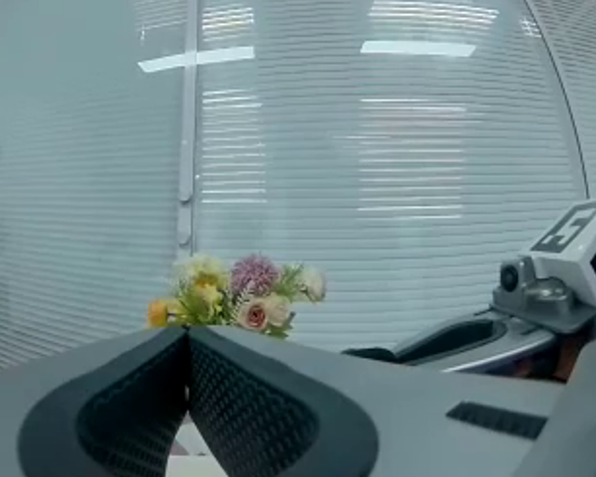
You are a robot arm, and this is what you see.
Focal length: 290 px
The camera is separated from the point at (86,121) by 59.9 centimetres.
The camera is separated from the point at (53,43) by 58.4 centimetres.
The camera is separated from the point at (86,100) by 60.0 centimetres.
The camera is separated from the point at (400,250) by 67.0 centimetres.
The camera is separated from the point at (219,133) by 63.3 centimetres.
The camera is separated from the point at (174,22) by 63.1 centimetres.
